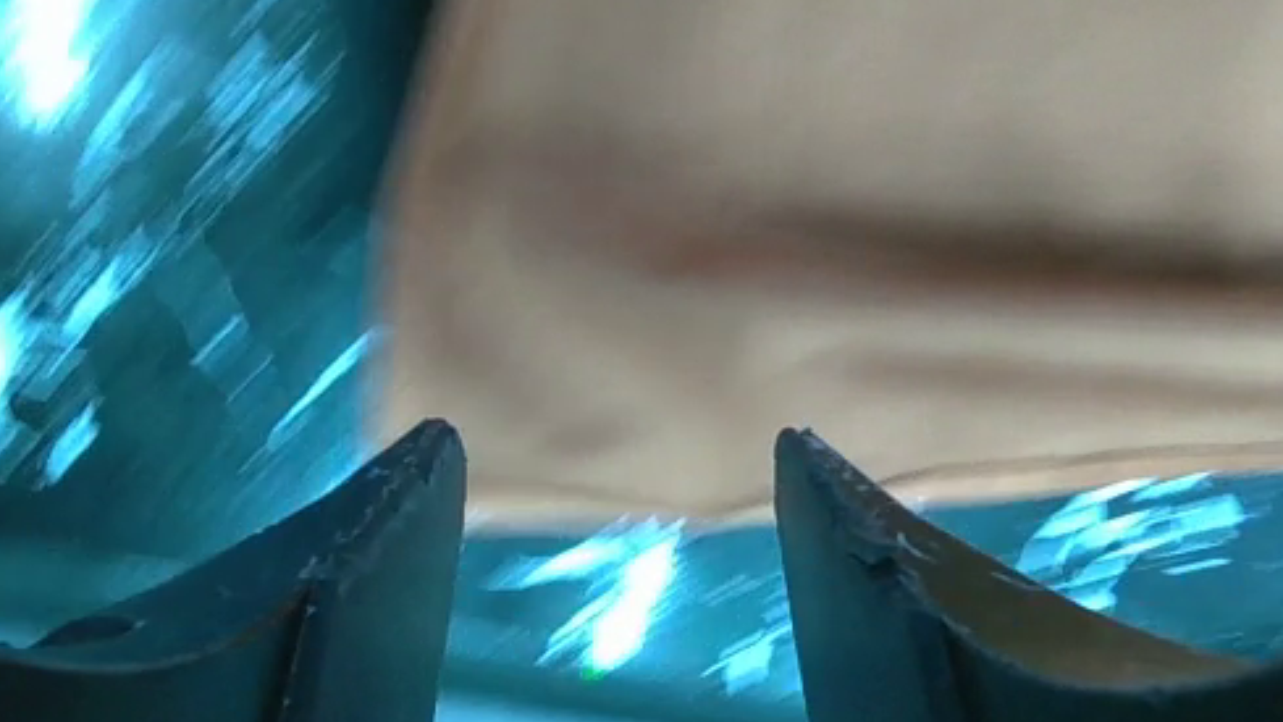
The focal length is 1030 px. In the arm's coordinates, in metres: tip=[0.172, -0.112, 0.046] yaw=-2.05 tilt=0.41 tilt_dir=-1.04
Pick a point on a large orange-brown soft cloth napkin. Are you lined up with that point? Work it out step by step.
Large orange-brown soft cloth napkin: pixel (953, 77)
Spot straight below the gripper: (581, 327)
Offset right in the image ≈ 0.063 m
Offset up in the image ≈ 0.042 m
Image right, in the arm's axes = (cos(yaw), sin(yaw)) = (cos(-2.05), sin(-2.05)) = (-0.461, -0.887)
Image up, in the arm's axes = (-sin(yaw), cos(yaw)) = (0.887, -0.461)
Move = offset right · image right + offset up · image up = 0.063 · (-0.461, -0.887) + 0.042 · (0.887, -0.461) = (0.008, -0.075) m
New position = tip + move = (0.172, -0.112) + (0.008, -0.075) = (0.180, -0.187) m
Distance to move = √(0.008² + (-0.075)²) = 0.075 m
Lined up (within 0.02 m)? 0.075 ≥ 0.02, so no
